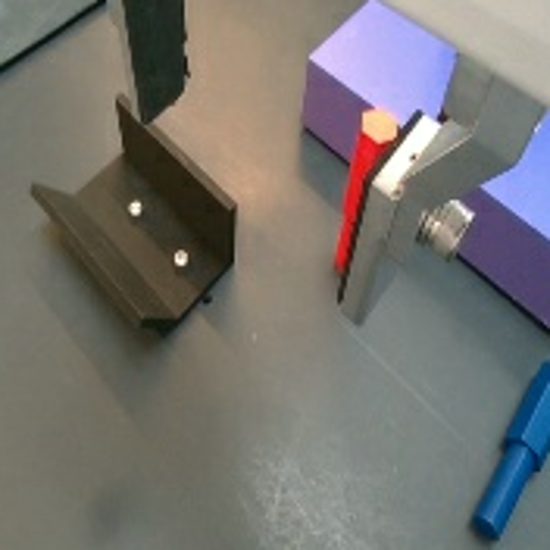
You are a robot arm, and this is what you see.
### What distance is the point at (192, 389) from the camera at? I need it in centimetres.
I'd say 31.1 cm.

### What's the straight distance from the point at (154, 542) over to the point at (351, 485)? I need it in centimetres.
~11.8 cm

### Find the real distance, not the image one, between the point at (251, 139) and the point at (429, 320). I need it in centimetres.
About 18.0 cm.

